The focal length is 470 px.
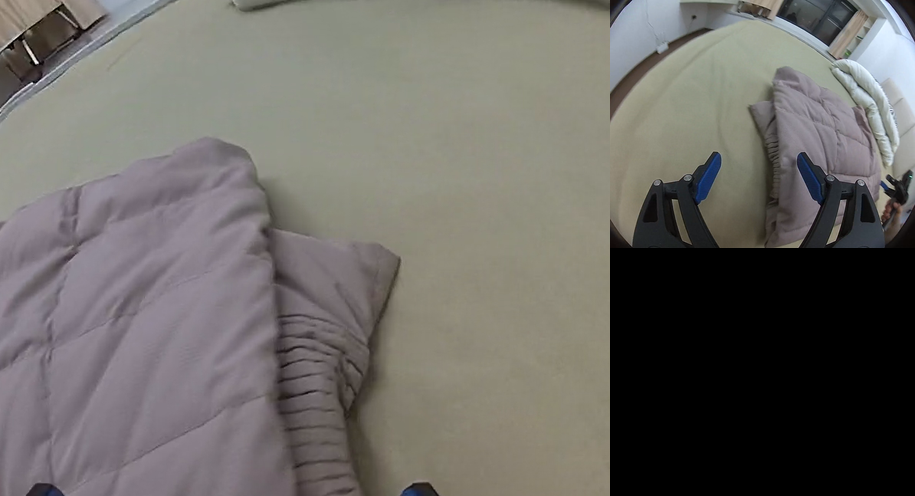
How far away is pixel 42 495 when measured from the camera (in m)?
0.084

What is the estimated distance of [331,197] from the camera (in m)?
0.300

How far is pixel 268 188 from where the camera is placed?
337 mm

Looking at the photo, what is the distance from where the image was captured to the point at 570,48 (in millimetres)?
333

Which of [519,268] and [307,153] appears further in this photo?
[307,153]

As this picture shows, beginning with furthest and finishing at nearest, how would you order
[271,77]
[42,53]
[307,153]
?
[42,53] → [271,77] → [307,153]

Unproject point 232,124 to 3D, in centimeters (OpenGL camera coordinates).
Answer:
(-6.5, 12.1, -44.1)

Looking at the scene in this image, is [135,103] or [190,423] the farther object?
[135,103]

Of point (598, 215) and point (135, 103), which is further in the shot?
point (135, 103)

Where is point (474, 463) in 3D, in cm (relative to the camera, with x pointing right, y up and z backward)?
(6.5, -7.5, -15.2)

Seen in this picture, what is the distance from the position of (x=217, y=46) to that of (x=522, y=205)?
0.558 meters

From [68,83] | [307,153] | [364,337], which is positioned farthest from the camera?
[68,83]

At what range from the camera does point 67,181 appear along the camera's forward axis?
0.537 m

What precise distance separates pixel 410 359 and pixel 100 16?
269.5cm

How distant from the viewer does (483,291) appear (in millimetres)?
207

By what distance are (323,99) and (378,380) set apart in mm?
282

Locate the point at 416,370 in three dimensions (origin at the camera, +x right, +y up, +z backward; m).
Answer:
(0.048, -0.050, -0.191)

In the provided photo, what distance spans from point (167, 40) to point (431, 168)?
732 millimetres

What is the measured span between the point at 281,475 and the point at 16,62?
274.5cm

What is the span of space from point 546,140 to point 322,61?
27.3 cm

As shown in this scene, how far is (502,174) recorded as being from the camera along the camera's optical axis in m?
0.258

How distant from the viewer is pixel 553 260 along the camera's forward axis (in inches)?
8.04

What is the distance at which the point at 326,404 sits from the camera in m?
0.165
